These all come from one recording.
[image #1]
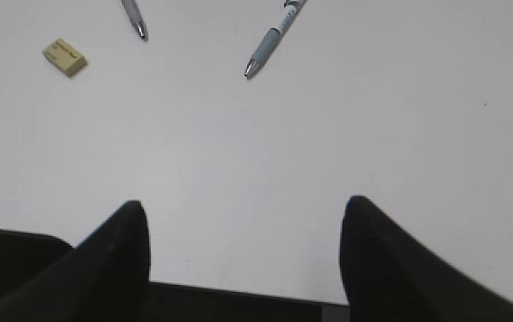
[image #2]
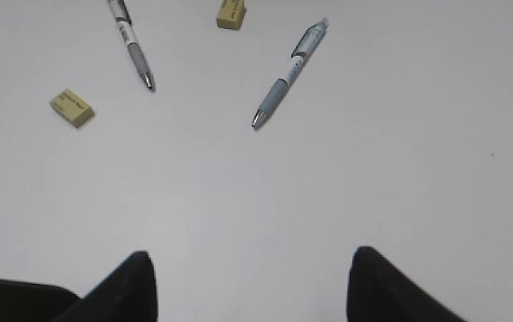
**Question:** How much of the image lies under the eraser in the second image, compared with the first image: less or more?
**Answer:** less

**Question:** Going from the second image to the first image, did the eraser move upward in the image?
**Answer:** yes

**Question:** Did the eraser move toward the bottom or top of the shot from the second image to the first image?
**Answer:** top

